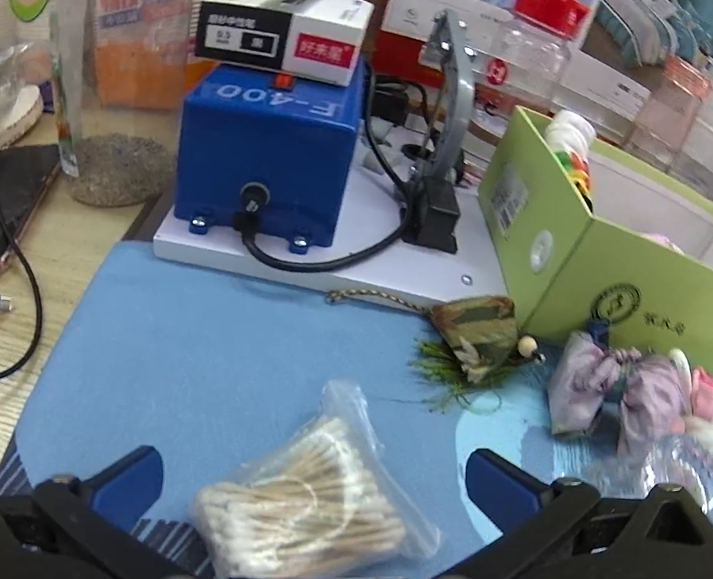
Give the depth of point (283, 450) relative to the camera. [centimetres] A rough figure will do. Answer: About 17 cm
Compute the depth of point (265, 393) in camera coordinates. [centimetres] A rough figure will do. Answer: About 21 cm
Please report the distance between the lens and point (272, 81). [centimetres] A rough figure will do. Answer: About 25 cm
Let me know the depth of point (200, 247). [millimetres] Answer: About 253 mm
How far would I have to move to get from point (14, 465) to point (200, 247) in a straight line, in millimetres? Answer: About 154 mm
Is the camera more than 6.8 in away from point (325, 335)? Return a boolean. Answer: True
